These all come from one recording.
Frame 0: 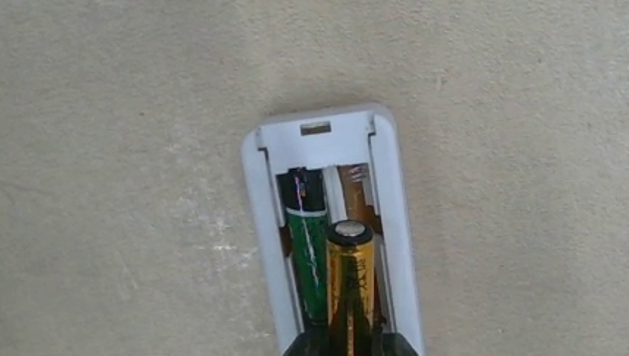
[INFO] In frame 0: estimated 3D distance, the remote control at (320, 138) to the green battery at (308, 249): 2.7 cm.
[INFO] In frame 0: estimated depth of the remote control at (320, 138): 14.4 cm.
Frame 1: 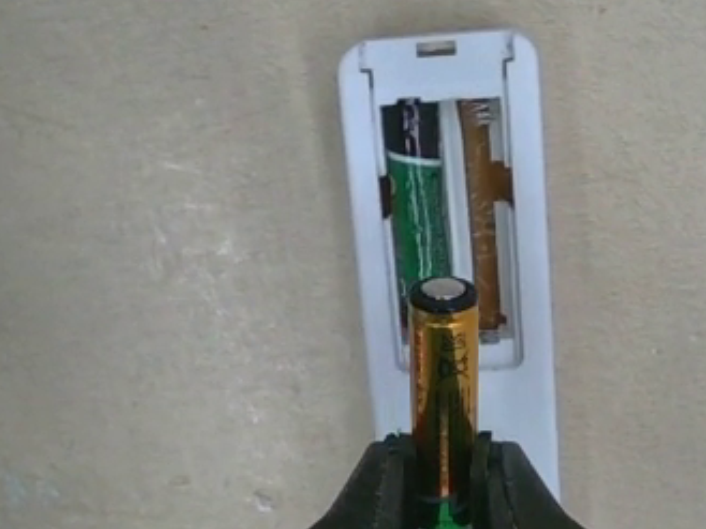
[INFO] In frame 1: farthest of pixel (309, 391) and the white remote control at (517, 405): Pixel (309, 391).
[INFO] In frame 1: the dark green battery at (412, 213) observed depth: 17.0 cm.
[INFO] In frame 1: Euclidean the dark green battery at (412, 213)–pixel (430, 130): 1.5 cm.
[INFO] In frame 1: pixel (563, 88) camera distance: 17.8 cm.
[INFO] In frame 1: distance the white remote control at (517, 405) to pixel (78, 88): 10.8 cm.
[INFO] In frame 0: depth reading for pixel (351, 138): 14.3 cm.
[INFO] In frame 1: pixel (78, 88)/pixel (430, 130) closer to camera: Pixel (430, 130).
